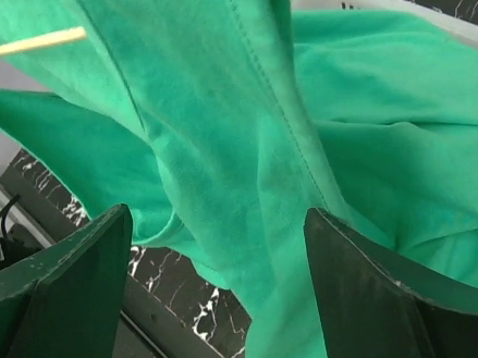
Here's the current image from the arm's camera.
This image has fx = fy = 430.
Compute the lateral displacement of the green cloth at x=188, y=114 from the center of the fingertips. (in cm) -> left by 0.9 cm
